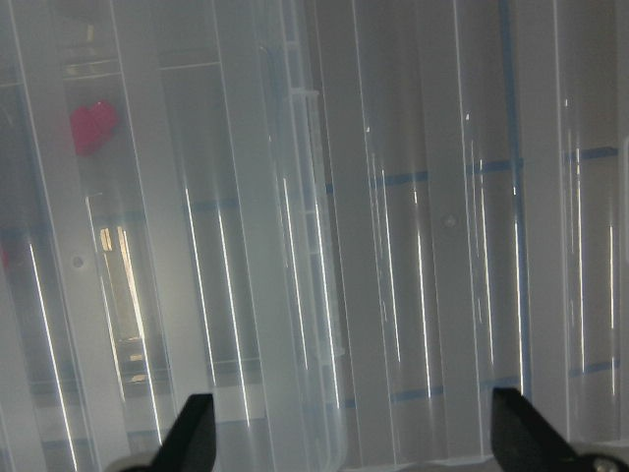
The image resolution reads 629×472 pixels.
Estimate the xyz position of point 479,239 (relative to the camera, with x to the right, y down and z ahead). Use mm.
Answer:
(171, 7, 489)

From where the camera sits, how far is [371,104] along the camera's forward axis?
0.464m

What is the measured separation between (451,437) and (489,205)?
0.880ft

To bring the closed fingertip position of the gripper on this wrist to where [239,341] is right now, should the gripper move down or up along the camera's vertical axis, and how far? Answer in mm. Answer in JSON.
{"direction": "down", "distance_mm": 56}

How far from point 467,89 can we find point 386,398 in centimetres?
34.5

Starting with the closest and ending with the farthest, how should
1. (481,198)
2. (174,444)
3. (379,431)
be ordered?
(174,444)
(481,198)
(379,431)

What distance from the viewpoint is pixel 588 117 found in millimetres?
475

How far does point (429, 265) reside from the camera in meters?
0.490

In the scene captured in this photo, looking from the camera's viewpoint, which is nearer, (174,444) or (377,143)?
(174,444)

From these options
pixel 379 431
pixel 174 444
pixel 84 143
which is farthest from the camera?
pixel 379 431

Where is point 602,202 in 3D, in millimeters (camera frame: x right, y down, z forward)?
(305, -33, 489)

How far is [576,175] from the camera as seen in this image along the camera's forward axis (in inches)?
19.03

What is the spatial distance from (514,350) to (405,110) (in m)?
0.291

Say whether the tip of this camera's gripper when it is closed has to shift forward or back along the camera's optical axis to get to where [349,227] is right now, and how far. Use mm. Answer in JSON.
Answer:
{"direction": "forward", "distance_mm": 322}

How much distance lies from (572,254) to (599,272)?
0.038 metres

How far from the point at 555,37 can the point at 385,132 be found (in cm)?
19.8

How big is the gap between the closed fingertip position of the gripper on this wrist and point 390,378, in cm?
36.9

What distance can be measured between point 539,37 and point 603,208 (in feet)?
0.637

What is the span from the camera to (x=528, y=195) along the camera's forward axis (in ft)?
1.588

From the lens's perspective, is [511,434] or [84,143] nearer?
[511,434]

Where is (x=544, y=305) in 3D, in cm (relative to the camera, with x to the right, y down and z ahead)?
(24.8, 8.0, 50.2)

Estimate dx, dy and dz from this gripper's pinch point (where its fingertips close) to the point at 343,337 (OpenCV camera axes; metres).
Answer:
(0.014, 0.055, 0.338)

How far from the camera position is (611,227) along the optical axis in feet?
1.617

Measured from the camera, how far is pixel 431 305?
1.631 feet

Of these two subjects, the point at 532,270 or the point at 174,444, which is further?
the point at 532,270

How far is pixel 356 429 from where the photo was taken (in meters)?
0.515

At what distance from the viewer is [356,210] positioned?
0.479m
